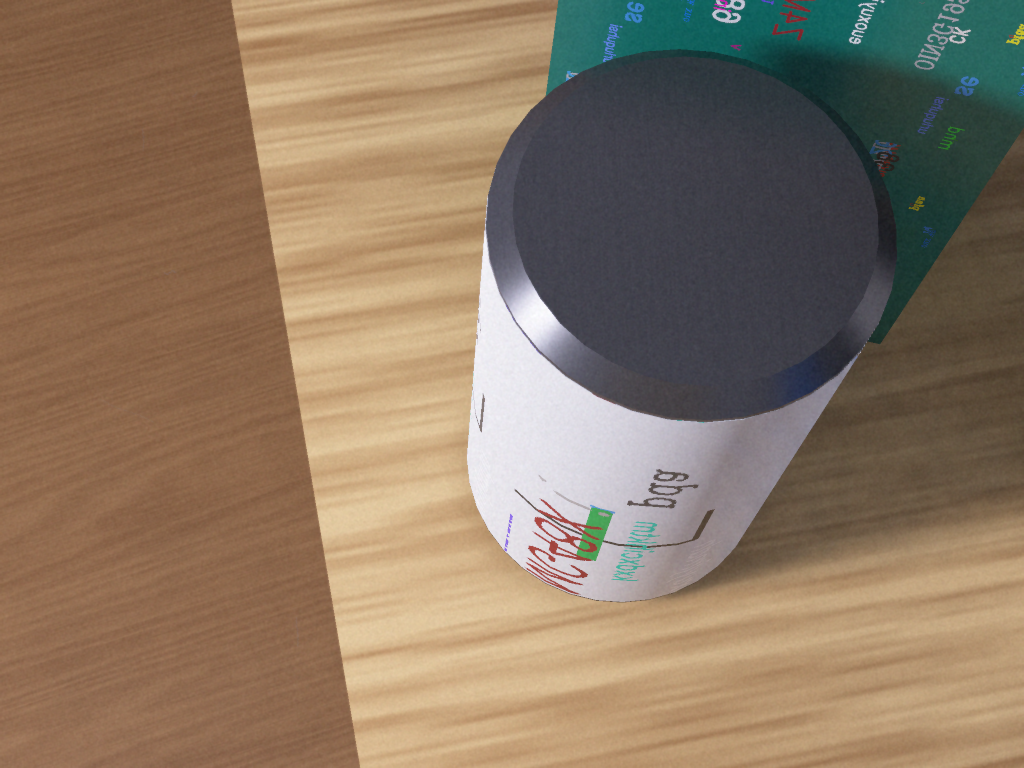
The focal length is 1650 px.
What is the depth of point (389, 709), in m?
0.350
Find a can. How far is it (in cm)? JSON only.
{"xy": [664, 313], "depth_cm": 25.3}
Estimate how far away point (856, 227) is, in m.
0.260
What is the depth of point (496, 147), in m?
0.401
